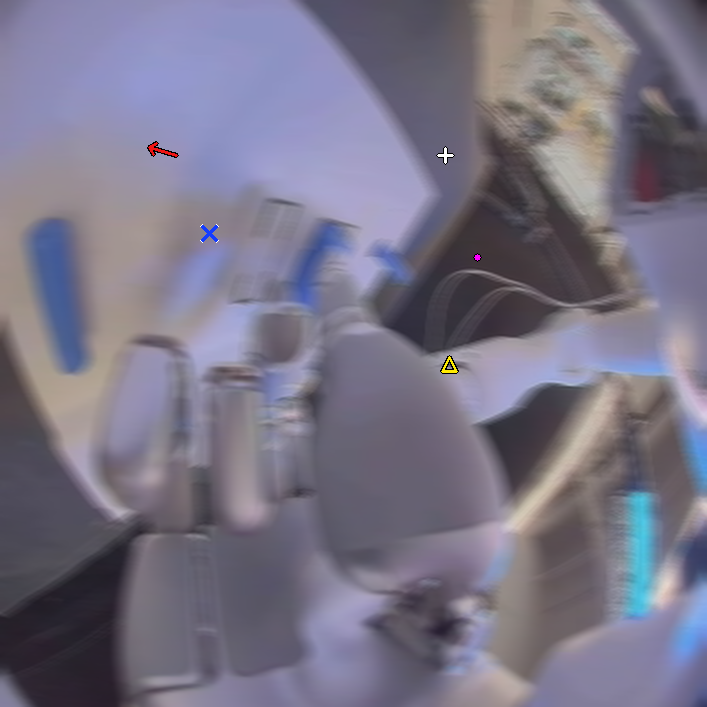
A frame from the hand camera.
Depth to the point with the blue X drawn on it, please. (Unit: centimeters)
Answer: 9.4 centimetres
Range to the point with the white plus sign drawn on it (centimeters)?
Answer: 24.9 centimetres
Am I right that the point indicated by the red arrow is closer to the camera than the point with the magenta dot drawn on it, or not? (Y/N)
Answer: Y
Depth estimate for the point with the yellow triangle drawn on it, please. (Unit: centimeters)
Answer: 37.4 centimetres
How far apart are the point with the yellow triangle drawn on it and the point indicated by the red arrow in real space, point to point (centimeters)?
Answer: 39.9 centimetres
